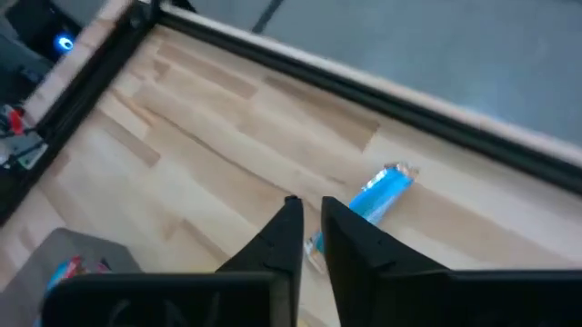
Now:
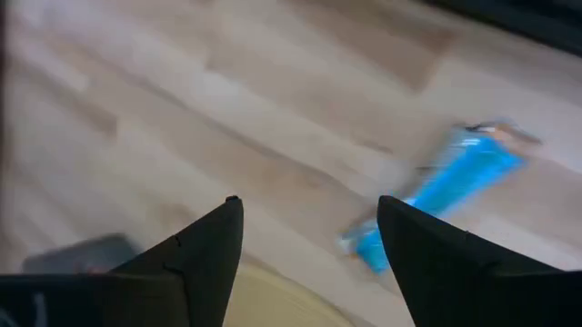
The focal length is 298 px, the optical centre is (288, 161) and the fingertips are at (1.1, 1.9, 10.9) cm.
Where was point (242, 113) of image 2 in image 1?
[253, 156]
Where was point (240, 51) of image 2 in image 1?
[261, 122]
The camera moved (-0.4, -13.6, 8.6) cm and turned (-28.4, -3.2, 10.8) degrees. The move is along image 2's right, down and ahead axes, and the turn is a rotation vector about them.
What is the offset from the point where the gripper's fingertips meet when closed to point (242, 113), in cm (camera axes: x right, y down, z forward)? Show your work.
Same point in image 1: (253, 156)
Lens distortion: small
Corrected for the turn = (253, 156) rotated by (28.4, 3.2, -10.8) degrees = (251, 1)
Shift in y = 1 - 113 = -112 px
Pixels from centre = 1 - 161 = -160 px
Depth = (focal length × move down - pixels from centre × move ahead) / shift = (298 × (-13.6) - (-160) × 8.6) / (-112) = (-4052.8 - (-1376)) / (-112) = -2676.8 / (-112) = 23.9 cm
Right of the camera = (x - centre x) × depth / focal length = (242 - 288) × 23.9 / 298 = -3.7 cm
Down from the camera = (y - centre y) × depth / focal length = (113 - 161) × 23.9 / 298 = -3.8 cm
Offset = (right, down, depth) - fingertips = (-3.7, -3.8, 23.9) - (1.1, 1.9, 10.9) = (-4.8, -5.7, 13.0) cm
Would the fingertips close on that exact spot? no
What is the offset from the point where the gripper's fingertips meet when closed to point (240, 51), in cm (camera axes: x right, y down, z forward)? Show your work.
Same point in image 1: (261, 122)
Lens distortion: small
Corrected for the turn = (261, 122) rotated by (28.4, 3.2, -10.8) degrees = (250, -47)
Shift in y = -47 - 51 = -98 px
Pixels from centre = -47 - 161 = -208 px
Depth = (focal length × move down - pixels from centre × move ahead) / shift = (298 × (-13.6) - (-208) × 8.6) / (-98) = (-4052.8 - (-1788.8)) / (-98) = -2264 / (-98) = 23.1 cm
Right of the camera = (x - centre x) × depth / focal length = (240 - 288) × 23.1 / 298 = -3.7 cm
Down from the camera = (y - centre y) × depth / focal length = (51 - 161) × 23.1 / 298 = -8.5 cm
Offset = (right, down, depth) - fingertips = (-3.7, -8.5, 23.1) - (1.1, 1.9, 10.9) = (-4.8, -10.4, 12.2) cm
Would the fingertips close on that exact spot? no
